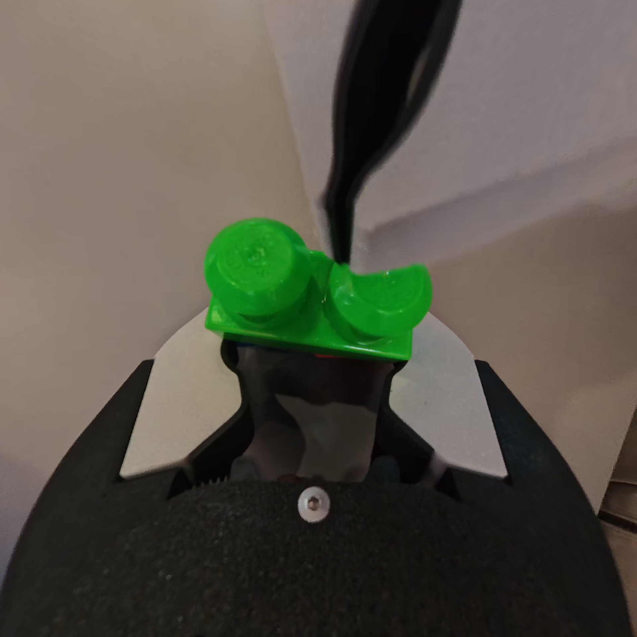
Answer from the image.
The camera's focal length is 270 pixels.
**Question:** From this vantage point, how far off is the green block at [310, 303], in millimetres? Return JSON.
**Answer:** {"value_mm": 79}

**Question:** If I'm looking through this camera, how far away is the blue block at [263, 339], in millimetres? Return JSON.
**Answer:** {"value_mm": 80}

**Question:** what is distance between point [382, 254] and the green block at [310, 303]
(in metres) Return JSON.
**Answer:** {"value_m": 0.04}

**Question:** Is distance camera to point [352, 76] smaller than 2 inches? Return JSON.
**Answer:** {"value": true}

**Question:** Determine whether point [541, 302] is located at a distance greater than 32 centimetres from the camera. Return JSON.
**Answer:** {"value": false}

